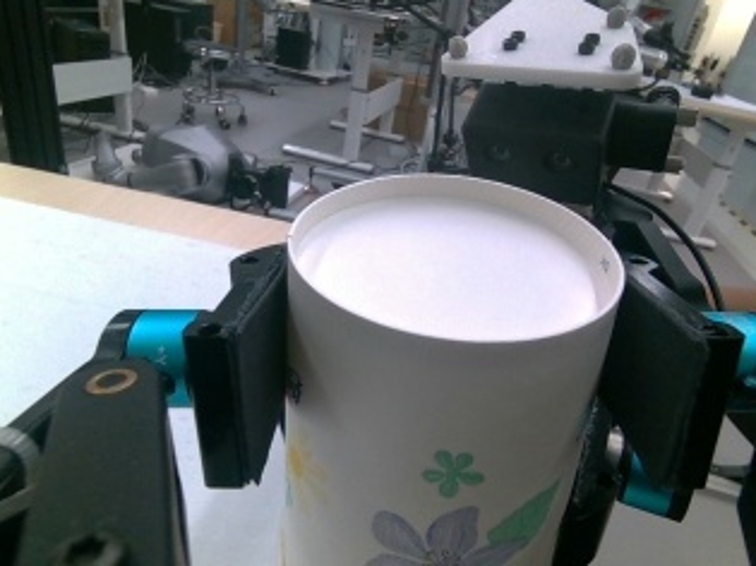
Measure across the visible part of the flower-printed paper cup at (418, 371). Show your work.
Actual span ≈ 5.0 cm
Edge pixels: (294, 369), (596, 374)
Span in pixels = √((596 - 294)² + (374 - 369)²) = 302 px
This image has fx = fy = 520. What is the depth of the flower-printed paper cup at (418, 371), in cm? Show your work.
Distance from the camera = focal length · actual span / span in pixels = 520 · 5.0 / 302 = 8.6 cm
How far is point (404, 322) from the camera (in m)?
0.078
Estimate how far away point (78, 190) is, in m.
0.540
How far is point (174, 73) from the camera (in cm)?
376.2
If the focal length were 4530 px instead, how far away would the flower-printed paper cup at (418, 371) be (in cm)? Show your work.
Distance from the camera = focal length · actual span / span in pixels = 4530 · 5.0 / 302 = 75.0 cm
